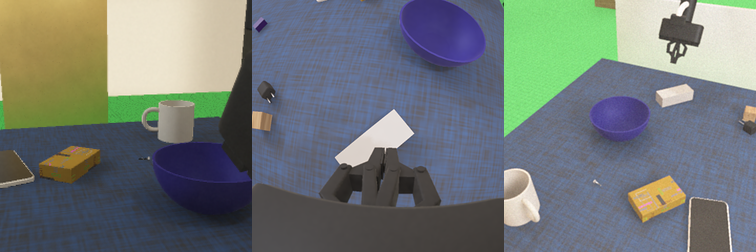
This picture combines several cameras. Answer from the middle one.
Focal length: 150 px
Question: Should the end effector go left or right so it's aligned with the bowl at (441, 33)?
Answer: right

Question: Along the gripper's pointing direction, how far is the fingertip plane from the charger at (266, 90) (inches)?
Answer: 4.1 inches

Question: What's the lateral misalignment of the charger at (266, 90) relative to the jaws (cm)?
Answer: left: 22.7 centimeters

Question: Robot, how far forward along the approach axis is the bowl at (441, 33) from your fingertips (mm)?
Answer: 218 millimeters

